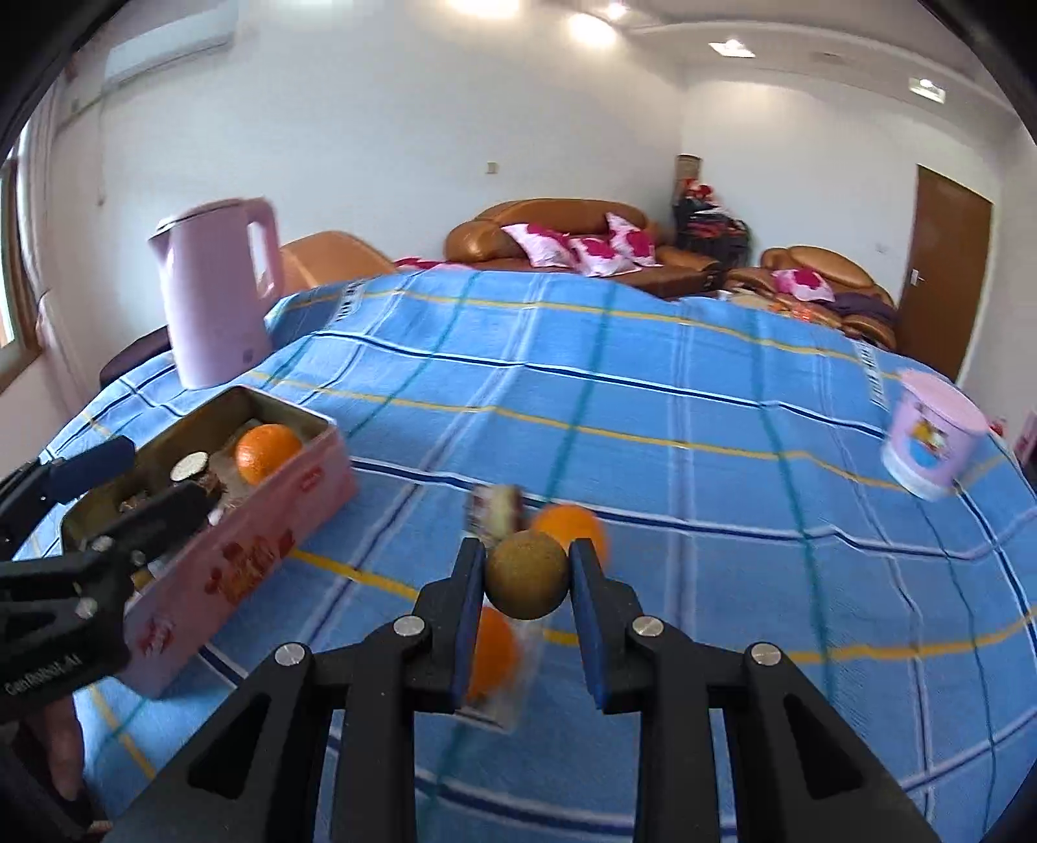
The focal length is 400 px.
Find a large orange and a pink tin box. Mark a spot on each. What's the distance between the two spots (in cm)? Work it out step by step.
Large orange: pixel (567, 522), depth ≈ 17.6 cm
Pink tin box: pixel (253, 551), depth ≈ 16.5 cm
Offset across the image ≈ 15.9 cm
Depth offset = 17.6 − 16.5 = 1.1 cm
Distance = √(offset across the image² + depth offset²) = √(15.9² + 1.1²) = 15.9 cm
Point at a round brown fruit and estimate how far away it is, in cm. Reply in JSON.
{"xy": [527, 569], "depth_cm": 10.9}
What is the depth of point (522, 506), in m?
0.19
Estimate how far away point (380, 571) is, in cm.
18.4
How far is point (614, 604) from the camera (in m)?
0.09
